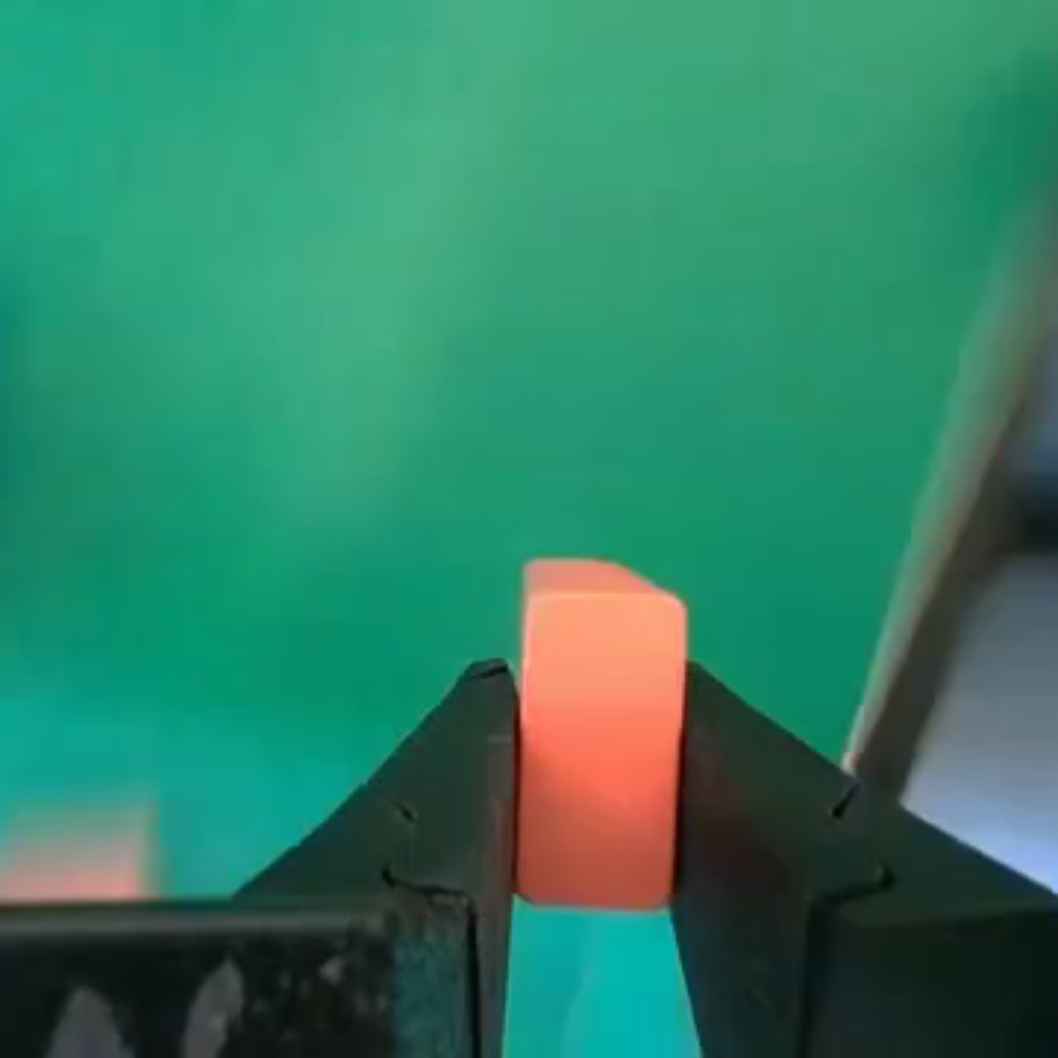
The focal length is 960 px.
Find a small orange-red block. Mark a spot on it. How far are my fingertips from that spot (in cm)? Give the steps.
Where the fingertips would meet: pixel (585, 704), depth ≈ 11.0 cm
Small orange-red block: pixel (598, 721), depth ≈ 8.6 cm
Ahead = object depth − fingertip depth = 8.6 − 11.0 = -2.4 cm
Right of the fingertips ≈ -0.1 cm
Down from the fingertips ≈ -0.2 cm
Distance = √(ahead² + right² + down²) = √((-2.4)² + (-0.1)² + (-0.2)²) = 2.4 cm
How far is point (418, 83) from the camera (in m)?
0.229
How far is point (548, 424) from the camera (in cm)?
24.4
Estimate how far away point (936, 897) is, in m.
0.057
